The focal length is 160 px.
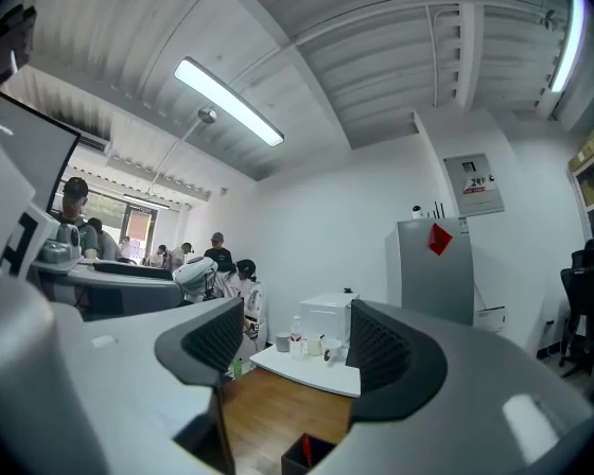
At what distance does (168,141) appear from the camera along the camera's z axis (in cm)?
172.0

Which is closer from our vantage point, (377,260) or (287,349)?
(287,349)

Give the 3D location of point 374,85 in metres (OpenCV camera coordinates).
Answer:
(0.752, -1.426, 1.053)

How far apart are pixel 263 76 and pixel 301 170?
50.11 inches

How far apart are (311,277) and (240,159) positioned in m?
2.061

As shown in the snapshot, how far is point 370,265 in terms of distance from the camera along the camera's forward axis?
1.473m

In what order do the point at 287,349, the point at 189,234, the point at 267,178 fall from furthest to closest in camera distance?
the point at 189,234, the point at 267,178, the point at 287,349

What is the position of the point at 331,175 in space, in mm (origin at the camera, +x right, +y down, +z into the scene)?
(428, -761, 1866)

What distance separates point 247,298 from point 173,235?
3650 millimetres

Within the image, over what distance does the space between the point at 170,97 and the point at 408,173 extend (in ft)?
8.751

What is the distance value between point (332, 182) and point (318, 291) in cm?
126.5

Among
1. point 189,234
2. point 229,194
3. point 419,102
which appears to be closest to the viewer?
point 419,102

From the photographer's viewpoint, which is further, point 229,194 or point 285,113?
point 229,194

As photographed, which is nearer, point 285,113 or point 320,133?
point 285,113

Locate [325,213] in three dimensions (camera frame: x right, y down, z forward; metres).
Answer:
(0.327, -0.275, 1.829)

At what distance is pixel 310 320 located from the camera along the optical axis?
90.5 cm

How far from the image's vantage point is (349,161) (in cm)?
176.8

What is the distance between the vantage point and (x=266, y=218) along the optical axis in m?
2.333

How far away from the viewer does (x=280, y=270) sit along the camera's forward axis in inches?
79.95

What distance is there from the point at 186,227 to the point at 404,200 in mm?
4924

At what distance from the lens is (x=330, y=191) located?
1843mm

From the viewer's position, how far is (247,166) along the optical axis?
96.88 inches

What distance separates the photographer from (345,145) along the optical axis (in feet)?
5.635
